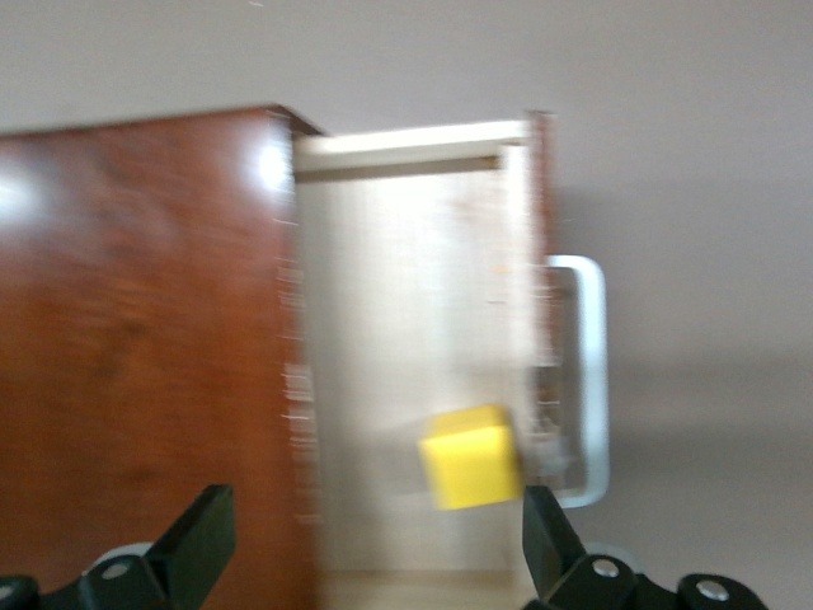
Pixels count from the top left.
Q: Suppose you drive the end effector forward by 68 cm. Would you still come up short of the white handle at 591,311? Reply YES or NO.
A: NO
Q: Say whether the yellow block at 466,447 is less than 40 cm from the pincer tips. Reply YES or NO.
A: YES
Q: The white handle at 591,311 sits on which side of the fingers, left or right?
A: Right, I think.
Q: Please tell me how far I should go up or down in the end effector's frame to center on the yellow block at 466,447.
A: It's 3.5 cm down.
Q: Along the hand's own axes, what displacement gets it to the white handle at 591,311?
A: Go 17.3 cm right, 3.6 cm up and 28.4 cm forward.
